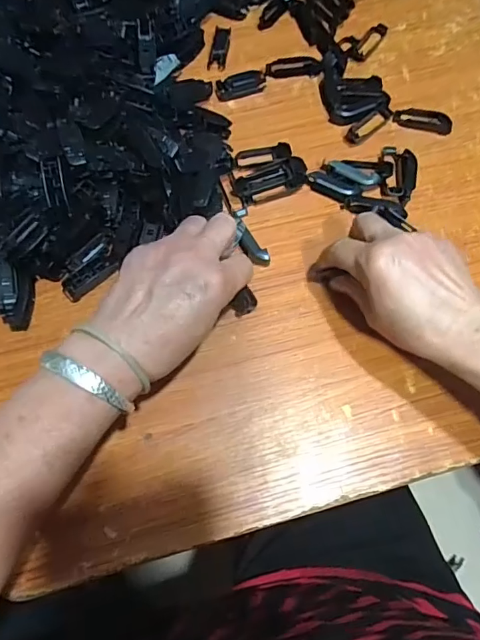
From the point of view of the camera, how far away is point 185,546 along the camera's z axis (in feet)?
1.119

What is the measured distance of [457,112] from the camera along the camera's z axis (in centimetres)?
47.7

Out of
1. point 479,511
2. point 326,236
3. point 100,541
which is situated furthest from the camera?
point 479,511

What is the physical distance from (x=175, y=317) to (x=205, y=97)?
0.268 meters

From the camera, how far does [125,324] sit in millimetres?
300

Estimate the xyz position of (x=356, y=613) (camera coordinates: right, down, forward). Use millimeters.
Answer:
(78, 197, 318)

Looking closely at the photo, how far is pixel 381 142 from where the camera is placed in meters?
0.461

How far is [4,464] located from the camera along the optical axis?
25.6 centimetres

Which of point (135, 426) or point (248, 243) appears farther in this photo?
point (248, 243)

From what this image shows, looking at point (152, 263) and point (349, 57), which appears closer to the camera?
point (152, 263)

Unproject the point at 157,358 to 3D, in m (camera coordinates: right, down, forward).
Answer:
(-0.053, 0.025, 0.304)

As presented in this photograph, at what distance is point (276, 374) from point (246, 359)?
2.7cm

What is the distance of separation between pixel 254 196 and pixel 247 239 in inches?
1.97

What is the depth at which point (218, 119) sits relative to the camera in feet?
1.462

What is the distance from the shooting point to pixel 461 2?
1.717 ft

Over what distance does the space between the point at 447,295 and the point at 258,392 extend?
6.25 inches

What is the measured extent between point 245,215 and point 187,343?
16.5 cm

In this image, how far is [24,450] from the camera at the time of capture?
0.851 feet

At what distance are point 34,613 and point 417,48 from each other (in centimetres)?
67.3

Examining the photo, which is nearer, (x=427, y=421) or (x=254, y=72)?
(x=427, y=421)

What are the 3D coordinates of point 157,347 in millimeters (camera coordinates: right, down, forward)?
(-52, 18, 302)

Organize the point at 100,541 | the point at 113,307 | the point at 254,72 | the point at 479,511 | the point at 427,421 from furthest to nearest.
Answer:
1. the point at 479,511
2. the point at 254,72
3. the point at 427,421
4. the point at 100,541
5. the point at 113,307

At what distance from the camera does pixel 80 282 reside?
15.60 inches
